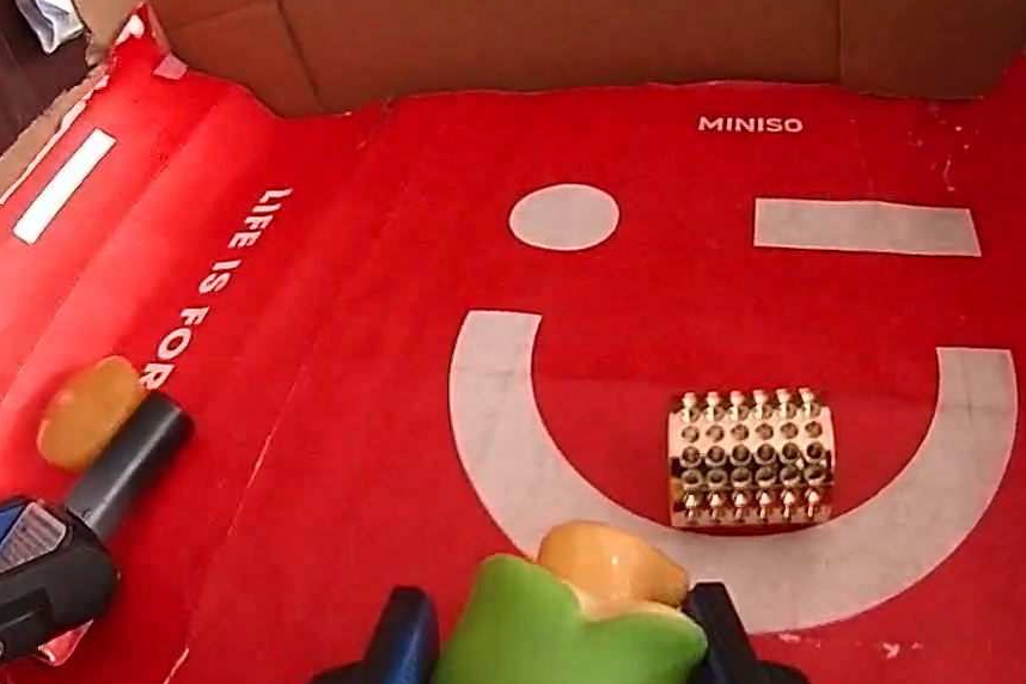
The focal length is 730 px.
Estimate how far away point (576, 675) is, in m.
0.09
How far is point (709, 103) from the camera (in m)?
0.24
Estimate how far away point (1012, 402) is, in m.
0.14
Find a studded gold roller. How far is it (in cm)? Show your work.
Location: (747, 459)
Edge pixels: (669, 463), (834, 457)
Span in pixels = √((834 − 669)² + (463 − 457)²) = 165 px
Real span ≈ 3.0 cm
Distance = focal length × real span / span in pixels = 730 × 3.0 / 165 = 13.3 cm
